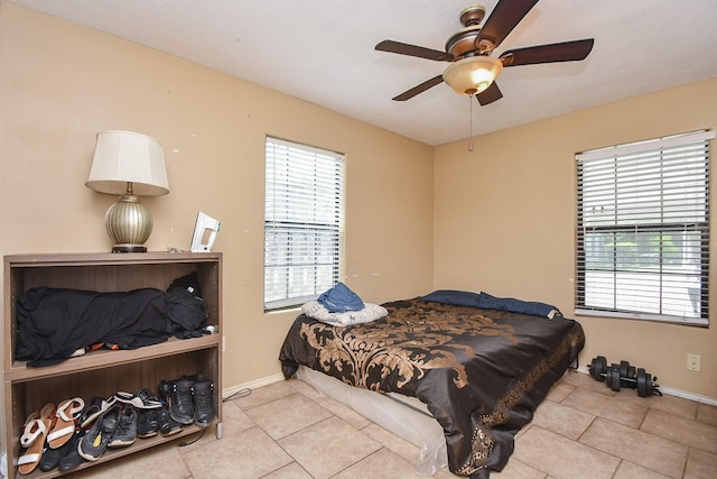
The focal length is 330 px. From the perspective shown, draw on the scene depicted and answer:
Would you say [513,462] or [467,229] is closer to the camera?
[513,462]

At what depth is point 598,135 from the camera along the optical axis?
3.06 metres

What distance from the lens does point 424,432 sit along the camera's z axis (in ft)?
6.09

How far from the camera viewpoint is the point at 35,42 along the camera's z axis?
6.04 feet

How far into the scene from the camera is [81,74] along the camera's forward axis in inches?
77.4

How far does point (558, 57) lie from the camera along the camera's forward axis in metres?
1.72

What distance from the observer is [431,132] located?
3.84 m

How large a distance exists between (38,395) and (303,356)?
153 cm

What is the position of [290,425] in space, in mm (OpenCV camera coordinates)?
(-431, 1184, 2123)

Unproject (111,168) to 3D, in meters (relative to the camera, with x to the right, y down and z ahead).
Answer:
(-1.27, -0.36, 1.71)

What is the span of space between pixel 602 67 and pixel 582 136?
0.86 metres

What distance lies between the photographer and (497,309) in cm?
332

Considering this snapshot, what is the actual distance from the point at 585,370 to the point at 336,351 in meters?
2.41

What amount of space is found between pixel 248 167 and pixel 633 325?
11.5 feet

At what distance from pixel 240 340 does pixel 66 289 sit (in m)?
1.21

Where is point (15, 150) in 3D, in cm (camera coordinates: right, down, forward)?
(-184, -47, 179)

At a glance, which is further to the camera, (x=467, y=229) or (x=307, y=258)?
(x=467, y=229)

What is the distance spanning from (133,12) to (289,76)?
102 centimetres

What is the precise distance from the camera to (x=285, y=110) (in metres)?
2.88

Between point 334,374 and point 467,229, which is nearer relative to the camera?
point 334,374

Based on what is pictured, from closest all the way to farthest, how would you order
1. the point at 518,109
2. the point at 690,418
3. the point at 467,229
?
1. the point at 690,418
2. the point at 518,109
3. the point at 467,229

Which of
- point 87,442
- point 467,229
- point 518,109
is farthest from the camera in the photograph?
point 467,229

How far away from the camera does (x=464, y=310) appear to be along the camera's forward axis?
3295 mm
